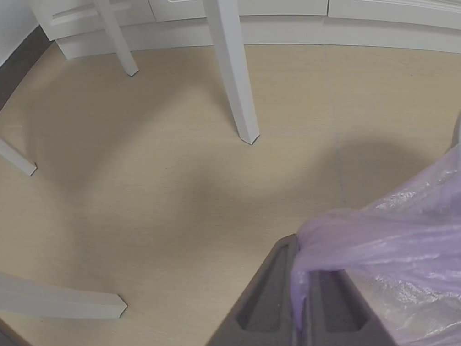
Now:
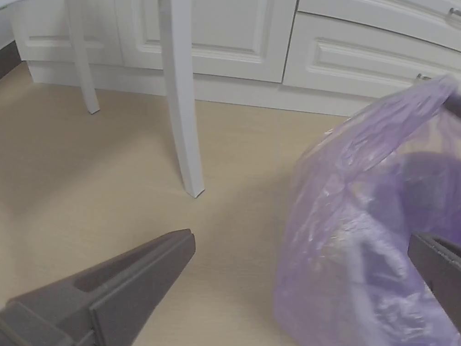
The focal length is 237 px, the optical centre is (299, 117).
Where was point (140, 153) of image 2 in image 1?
[187, 106]
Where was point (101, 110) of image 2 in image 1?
[141, 70]
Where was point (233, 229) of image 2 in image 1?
[293, 173]
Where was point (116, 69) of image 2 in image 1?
[149, 27]
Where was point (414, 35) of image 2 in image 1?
out of view
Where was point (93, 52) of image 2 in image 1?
[122, 14]
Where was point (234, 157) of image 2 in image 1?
[285, 98]
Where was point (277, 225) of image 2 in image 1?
[339, 165]
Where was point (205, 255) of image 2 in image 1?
[268, 201]
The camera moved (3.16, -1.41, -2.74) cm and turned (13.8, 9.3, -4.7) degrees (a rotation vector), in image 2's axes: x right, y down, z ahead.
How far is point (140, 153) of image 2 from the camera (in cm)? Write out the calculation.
Match in image 1: (187, 106)
Lens distortion: too large to triangulate
Depth ≈ 42.8 cm
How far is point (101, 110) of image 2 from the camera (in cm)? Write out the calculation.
Match in image 1: (141, 70)
Lens distortion: too large to triangulate
Depth ≈ 49.0 cm
